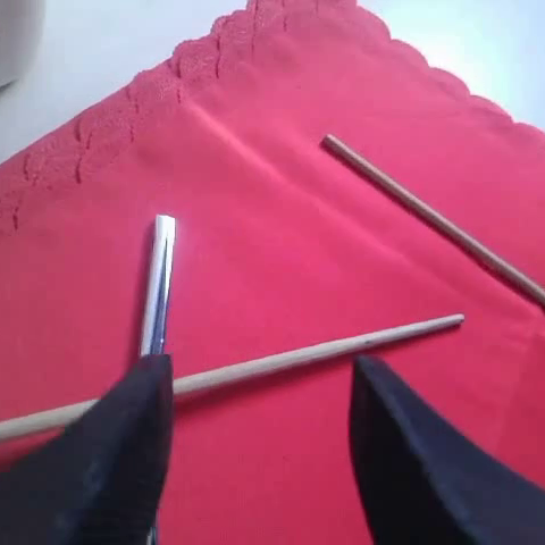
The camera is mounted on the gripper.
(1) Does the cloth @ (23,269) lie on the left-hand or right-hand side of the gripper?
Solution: Left.
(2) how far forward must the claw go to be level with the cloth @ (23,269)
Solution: Approximately 4.4 inches.
